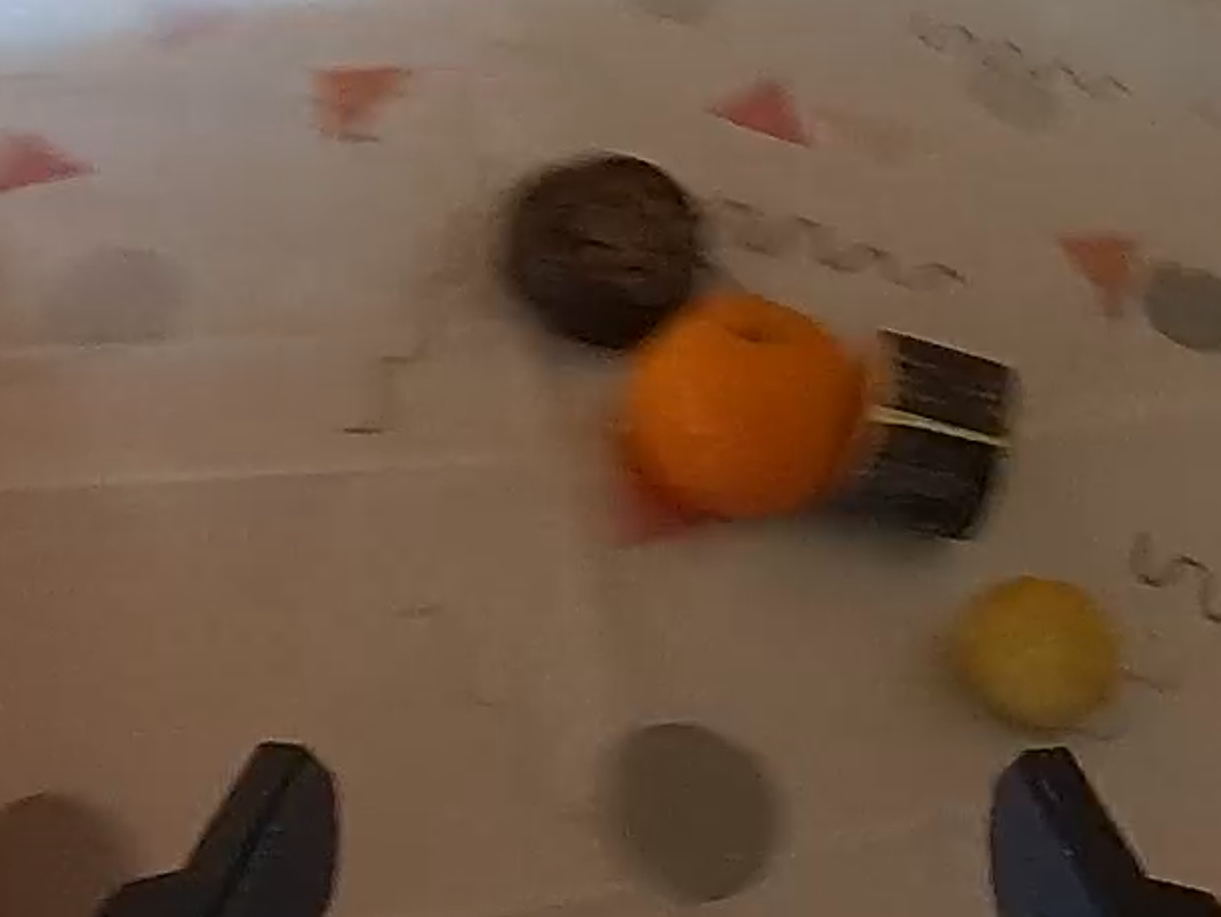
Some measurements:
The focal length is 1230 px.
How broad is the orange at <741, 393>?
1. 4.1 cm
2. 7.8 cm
1
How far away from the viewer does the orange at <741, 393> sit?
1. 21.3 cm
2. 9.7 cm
1
